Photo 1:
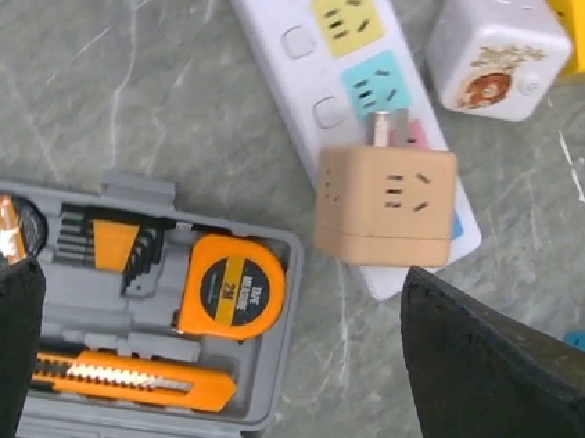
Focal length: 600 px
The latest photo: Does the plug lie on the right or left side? right
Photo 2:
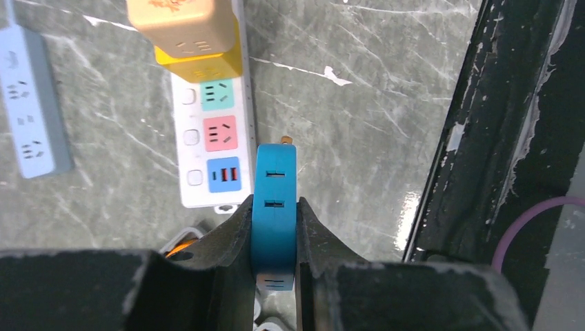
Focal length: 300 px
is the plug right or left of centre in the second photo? left
